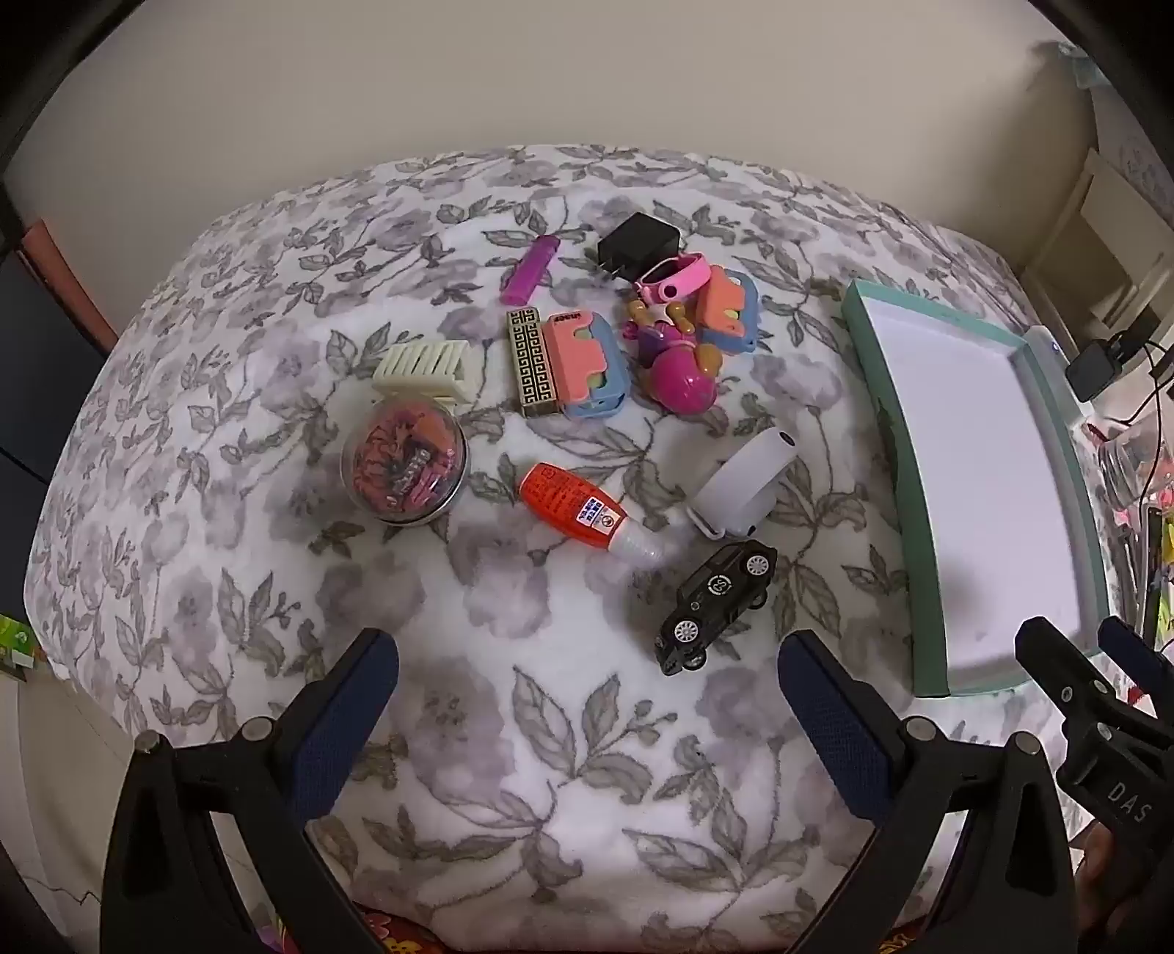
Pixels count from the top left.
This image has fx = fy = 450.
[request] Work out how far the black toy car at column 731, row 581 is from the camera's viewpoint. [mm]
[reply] Maybe 188 millimeters.
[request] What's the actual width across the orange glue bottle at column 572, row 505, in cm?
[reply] About 2.5 centimeters.
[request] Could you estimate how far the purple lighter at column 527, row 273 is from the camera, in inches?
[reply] That's 11.8 inches.
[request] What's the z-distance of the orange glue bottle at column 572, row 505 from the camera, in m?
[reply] Around 0.215 meters.
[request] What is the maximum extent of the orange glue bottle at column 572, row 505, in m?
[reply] It's about 0.080 meters long.
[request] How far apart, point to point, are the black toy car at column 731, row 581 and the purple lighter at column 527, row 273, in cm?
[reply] Best guess: 25.5 centimeters.
